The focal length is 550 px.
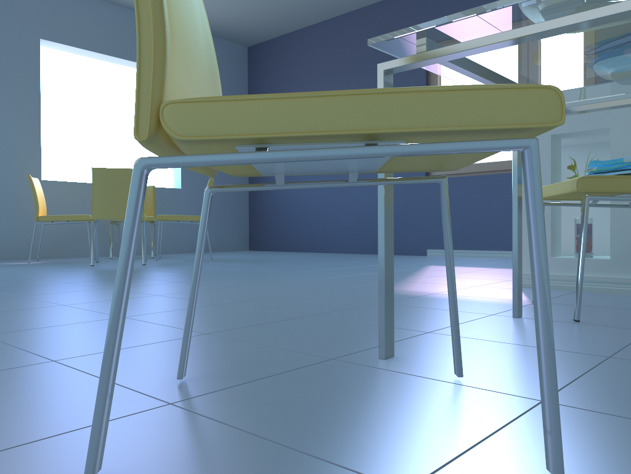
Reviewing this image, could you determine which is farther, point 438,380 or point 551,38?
point 551,38

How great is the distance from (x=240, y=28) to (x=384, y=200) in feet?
18.5

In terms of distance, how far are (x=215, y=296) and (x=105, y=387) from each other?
151 cm

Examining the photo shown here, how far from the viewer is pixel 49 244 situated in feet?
16.3

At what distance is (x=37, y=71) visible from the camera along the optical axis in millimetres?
4888

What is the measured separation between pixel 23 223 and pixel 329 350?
4530mm

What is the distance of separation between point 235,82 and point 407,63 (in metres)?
5.92

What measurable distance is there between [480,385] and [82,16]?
18.1ft

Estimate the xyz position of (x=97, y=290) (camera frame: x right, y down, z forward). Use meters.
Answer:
(-0.91, 0.22, 2.27)

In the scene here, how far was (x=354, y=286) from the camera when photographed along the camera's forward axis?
2.36 metres

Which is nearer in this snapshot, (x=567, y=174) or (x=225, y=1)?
(x=567, y=174)

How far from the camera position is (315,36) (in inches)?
235

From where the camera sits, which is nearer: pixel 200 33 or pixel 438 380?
pixel 200 33

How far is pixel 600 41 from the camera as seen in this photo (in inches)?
38.6

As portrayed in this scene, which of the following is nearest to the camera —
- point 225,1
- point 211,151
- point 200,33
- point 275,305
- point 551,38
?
point 211,151

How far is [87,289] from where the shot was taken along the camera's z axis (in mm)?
2294

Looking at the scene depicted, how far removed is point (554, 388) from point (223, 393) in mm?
480

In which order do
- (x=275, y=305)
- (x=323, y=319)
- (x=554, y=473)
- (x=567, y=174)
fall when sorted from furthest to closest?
(x=567, y=174) > (x=275, y=305) > (x=323, y=319) > (x=554, y=473)

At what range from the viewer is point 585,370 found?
0.94 metres

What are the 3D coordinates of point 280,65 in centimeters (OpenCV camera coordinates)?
(-41, -199, 634)

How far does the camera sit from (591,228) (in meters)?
2.13

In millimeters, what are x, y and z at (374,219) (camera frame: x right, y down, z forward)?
(595, -176, 5469)

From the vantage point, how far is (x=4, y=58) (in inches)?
184
